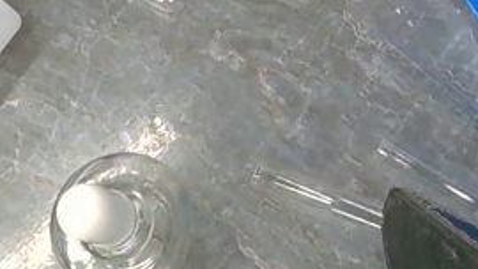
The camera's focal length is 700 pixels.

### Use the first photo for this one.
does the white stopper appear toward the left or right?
Left

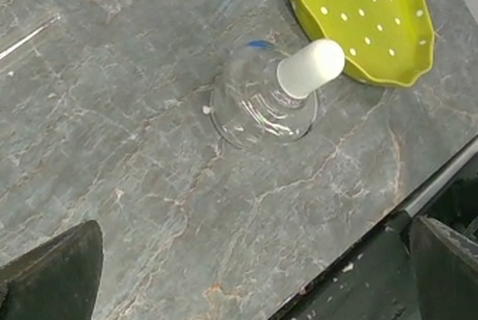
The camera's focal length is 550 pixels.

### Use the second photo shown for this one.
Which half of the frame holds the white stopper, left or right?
Right

